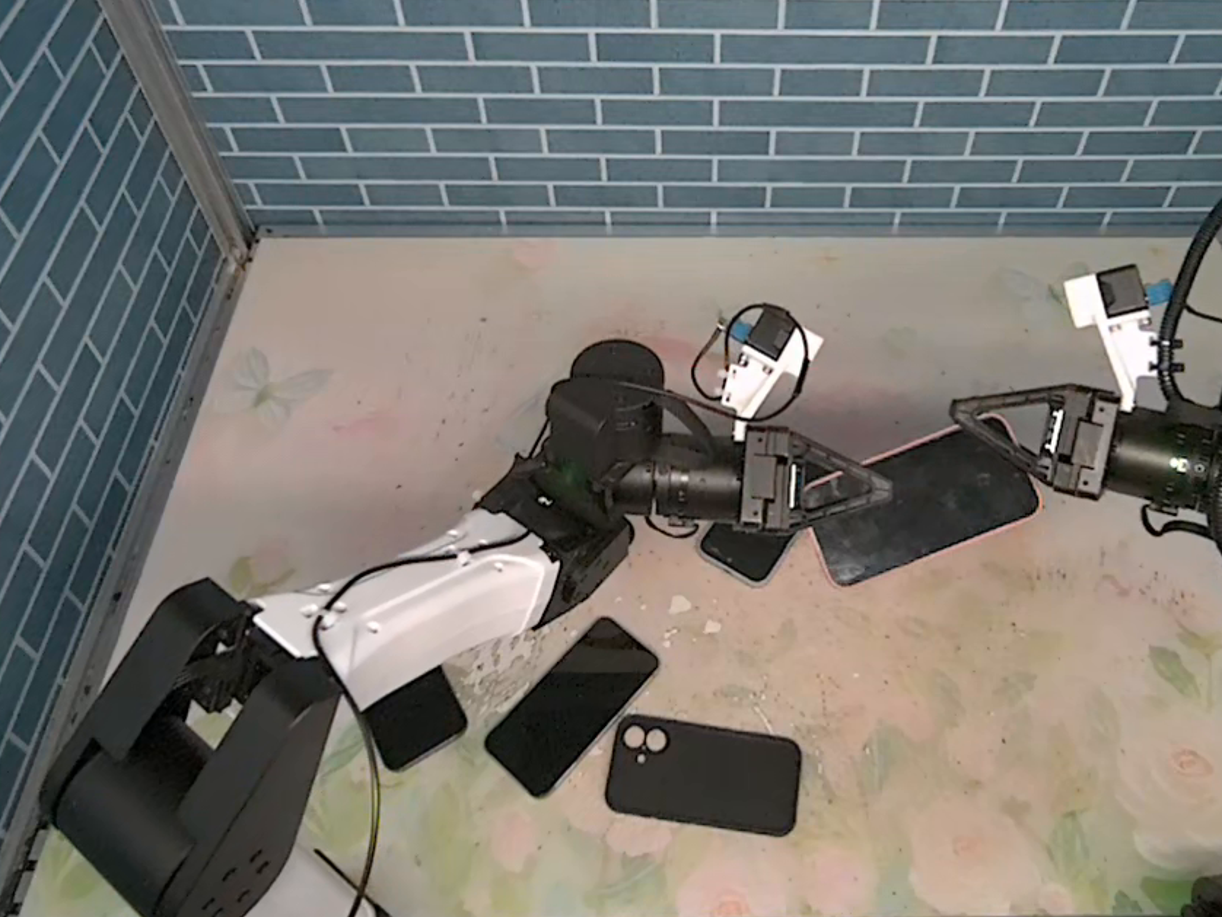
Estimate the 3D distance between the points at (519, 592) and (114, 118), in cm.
73.4
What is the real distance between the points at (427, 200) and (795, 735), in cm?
72.2
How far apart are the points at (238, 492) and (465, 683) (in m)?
0.320
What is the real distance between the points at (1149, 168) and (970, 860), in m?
0.764
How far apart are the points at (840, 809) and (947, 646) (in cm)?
17.0
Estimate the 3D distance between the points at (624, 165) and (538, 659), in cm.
55.1
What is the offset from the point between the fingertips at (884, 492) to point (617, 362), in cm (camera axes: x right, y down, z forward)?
-17.2, -8.8, -6.4
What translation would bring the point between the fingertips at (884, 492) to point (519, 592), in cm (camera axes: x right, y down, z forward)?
-22.3, 3.9, -11.3
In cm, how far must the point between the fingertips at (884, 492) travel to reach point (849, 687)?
26.9
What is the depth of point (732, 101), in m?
1.128
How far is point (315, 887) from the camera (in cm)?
57.2
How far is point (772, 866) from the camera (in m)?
0.815
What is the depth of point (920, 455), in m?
0.721
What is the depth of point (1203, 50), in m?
1.088
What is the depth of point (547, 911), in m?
0.793
